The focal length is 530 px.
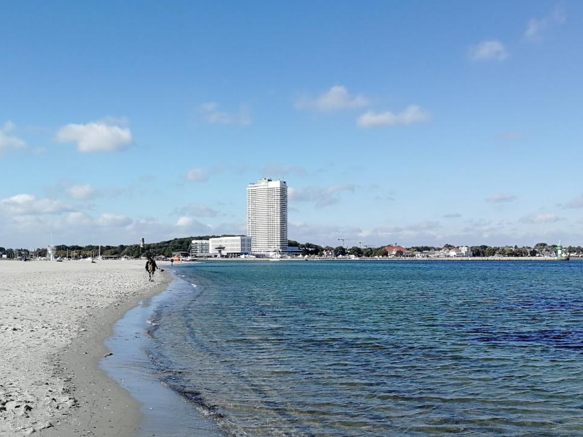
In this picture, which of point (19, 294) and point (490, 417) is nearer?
point (490, 417)

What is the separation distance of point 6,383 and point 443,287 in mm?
50421

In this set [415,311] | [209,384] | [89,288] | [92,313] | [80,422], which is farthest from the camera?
[89,288]

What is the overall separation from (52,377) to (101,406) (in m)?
2.47

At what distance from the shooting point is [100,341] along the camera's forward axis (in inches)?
693

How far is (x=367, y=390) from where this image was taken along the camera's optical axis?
11792mm

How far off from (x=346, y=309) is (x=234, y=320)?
819cm

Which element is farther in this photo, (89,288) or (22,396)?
(89,288)

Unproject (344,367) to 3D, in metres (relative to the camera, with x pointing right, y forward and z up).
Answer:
(1.43, 14.18, -4.04)

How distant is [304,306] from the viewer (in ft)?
108

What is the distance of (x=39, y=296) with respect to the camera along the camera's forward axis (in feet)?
97.4

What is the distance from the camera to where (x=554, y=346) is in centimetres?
1823

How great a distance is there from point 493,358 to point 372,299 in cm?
2344

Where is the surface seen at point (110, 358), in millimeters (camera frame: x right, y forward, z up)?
(-5080, 14852, -3935)

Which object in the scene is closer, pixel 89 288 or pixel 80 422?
pixel 80 422

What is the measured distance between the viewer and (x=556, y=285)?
59034 mm

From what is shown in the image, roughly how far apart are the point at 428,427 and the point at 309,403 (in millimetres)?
2511

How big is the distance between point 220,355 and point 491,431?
8937mm

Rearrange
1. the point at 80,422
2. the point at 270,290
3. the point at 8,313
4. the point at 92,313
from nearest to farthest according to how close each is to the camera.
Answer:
the point at 80,422 < the point at 8,313 < the point at 92,313 < the point at 270,290

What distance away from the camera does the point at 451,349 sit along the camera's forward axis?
17.2 metres

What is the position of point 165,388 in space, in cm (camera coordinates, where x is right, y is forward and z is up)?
(-281, 1176, -379)

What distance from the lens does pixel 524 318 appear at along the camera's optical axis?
26590mm

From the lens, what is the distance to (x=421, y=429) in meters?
9.14
